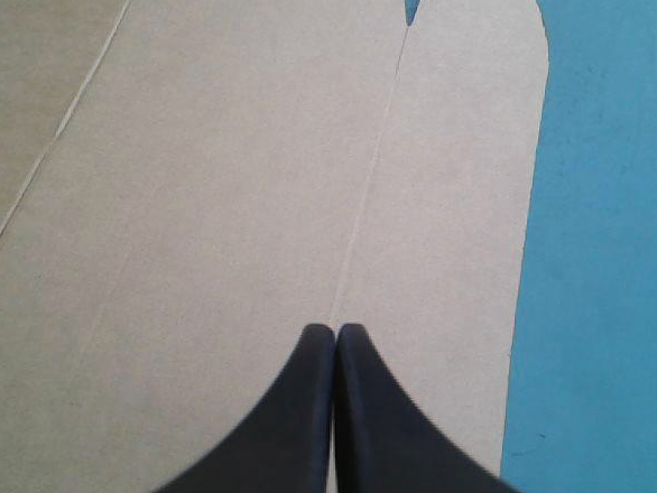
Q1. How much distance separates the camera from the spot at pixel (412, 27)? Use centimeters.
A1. 38.1 centimeters

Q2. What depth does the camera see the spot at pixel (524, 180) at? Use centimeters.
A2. 35.1 centimeters

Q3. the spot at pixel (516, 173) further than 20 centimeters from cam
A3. Yes

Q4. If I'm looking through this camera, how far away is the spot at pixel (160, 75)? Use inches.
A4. 13.7 inches

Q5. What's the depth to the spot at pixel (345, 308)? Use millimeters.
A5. 311 millimeters

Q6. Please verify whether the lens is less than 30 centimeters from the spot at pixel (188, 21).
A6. No

